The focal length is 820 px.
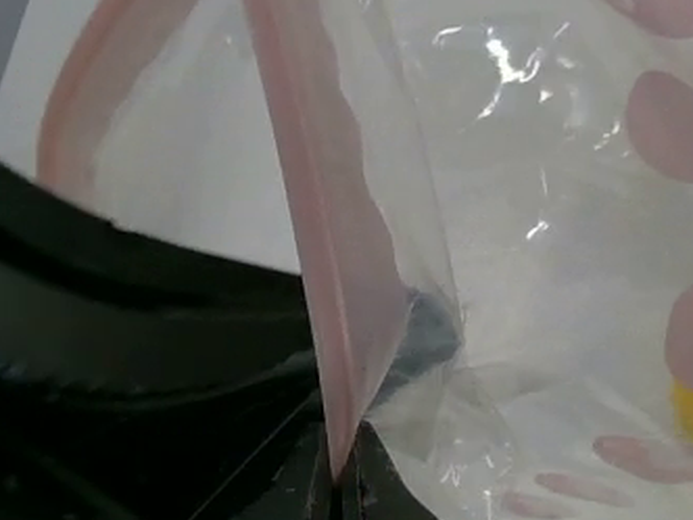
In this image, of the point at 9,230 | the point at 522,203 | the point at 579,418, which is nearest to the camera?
the point at 9,230

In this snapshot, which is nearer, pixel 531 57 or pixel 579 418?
pixel 579 418

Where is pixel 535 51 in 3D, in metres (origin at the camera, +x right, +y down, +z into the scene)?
(0.087, -0.096, 0.384)

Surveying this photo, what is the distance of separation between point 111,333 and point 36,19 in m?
0.622

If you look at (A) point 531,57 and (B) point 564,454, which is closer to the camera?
(B) point 564,454

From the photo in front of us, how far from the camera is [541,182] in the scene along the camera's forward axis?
37.3cm

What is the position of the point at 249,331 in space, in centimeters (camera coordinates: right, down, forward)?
(-1.8, 1.3, 15.1)

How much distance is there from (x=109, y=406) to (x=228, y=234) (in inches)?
15.38

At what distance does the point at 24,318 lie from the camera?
4.58 inches

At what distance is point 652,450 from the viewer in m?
0.329

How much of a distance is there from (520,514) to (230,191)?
10.51 inches

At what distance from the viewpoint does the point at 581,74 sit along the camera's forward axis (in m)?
0.371

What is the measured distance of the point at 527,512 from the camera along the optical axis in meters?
0.360

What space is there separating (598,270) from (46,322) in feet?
0.920

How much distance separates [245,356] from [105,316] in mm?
28

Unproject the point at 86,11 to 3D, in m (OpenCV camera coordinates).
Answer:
(-0.196, -0.186, 0.634)

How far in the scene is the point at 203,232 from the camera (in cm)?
52.5

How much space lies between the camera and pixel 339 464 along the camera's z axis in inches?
4.66

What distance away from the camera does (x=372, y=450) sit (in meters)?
0.125

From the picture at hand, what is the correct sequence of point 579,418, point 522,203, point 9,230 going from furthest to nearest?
point 522,203, point 579,418, point 9,230

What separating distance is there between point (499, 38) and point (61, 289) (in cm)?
31.0

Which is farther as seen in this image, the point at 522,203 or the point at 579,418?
the point at 522,203

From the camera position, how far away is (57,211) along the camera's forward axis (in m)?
0.136
